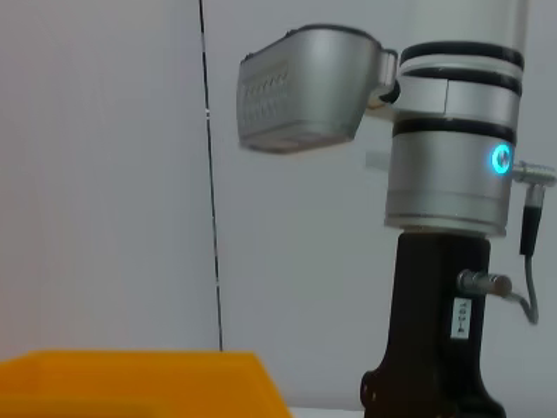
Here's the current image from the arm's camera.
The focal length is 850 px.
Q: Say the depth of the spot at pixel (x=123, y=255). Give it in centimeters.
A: approx. 82.5 cm
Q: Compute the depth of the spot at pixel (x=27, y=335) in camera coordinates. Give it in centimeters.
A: approx. 70.0 cm
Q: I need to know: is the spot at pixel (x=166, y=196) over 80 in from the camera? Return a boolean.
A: false
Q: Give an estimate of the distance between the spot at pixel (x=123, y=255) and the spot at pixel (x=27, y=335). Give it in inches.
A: approx. 5.9 in
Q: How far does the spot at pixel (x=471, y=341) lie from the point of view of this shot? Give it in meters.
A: approx. 0.394 m
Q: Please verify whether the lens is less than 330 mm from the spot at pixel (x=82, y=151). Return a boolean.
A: false
